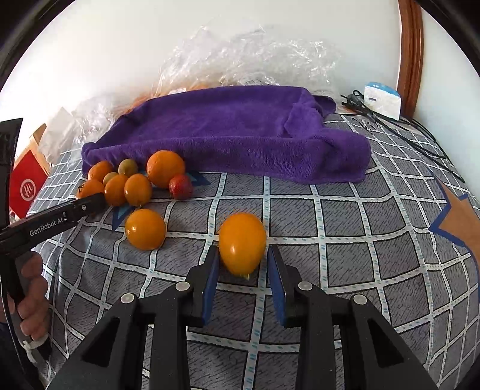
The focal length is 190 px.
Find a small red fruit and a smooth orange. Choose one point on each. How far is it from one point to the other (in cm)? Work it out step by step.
Small red fruit: pixel (180, 187), depth: about 15.5 cm
Smooth orange: pixel (165, 164), depth: about 15.9 cm
Offset across the image: about 2.8 cm
Depth offset = 15.9 - 15.5 = 0.4 cm
Distance = sqrt(offset across the image^2 + depth offset^2) = sqrt(2.8^2 + 0.4^2) = 2.8 cm
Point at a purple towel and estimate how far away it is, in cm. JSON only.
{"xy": [265, 130], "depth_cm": 22.2}
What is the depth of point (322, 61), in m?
0.28
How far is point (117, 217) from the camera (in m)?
0.16
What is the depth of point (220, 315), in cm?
9.7
